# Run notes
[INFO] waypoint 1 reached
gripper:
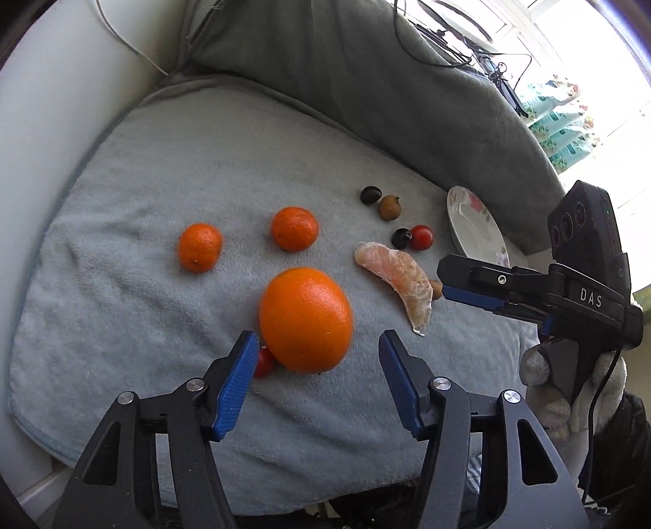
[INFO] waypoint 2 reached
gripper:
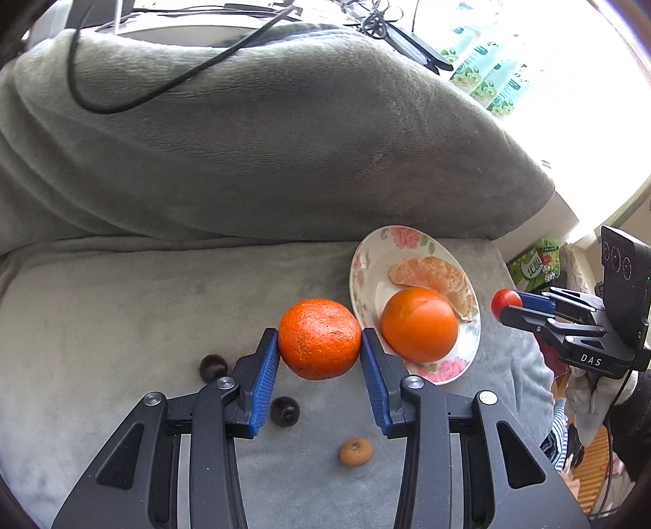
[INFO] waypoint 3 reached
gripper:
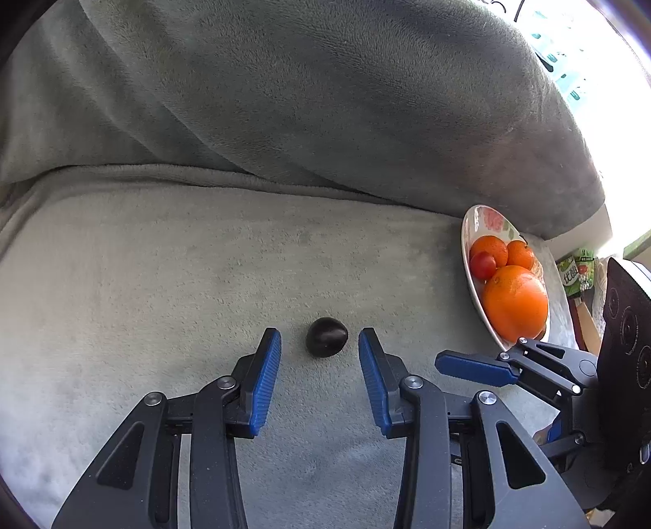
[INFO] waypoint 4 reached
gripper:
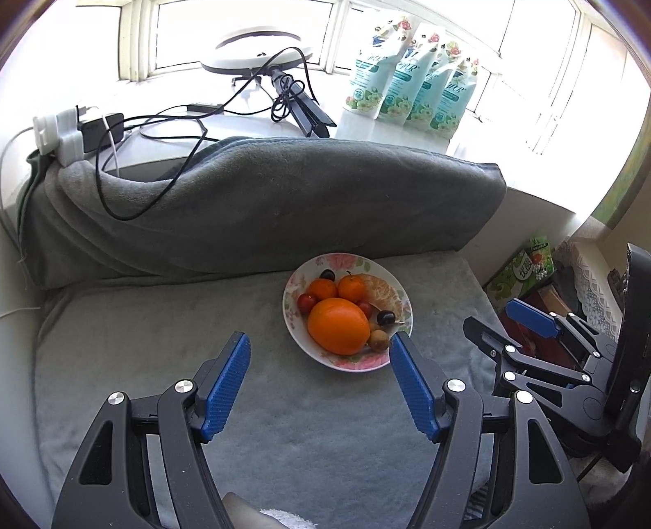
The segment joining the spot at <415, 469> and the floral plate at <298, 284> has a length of 294 millimeters.
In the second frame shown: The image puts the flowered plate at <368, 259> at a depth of 250 millimeters.
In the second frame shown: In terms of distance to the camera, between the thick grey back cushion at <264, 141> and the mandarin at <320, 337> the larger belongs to the thick grey back cushion.
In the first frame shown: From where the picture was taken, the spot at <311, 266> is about 226 millimeters away.
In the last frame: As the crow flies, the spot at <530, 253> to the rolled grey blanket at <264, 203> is 771 millimeters.
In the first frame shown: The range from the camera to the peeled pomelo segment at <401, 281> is 244 millimeters.
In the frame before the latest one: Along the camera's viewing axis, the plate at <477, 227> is 232 millimeters out.
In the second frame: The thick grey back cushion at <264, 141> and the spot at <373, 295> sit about 177 millimeters from each other.
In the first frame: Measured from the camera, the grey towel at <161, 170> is 192 millimeters away.
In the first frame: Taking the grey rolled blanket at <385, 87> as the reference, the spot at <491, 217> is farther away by 142 millimeters.
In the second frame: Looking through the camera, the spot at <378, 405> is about 77 millimeters away.
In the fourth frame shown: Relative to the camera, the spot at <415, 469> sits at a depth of 219 millimeters.
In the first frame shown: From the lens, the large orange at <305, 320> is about 148 millimeters away.
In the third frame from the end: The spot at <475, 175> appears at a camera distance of 232 millimeters.
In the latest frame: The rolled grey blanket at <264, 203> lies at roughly 255 millimeters from the camera.
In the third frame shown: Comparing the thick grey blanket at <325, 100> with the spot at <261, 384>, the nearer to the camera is the spot at <261, 384>.
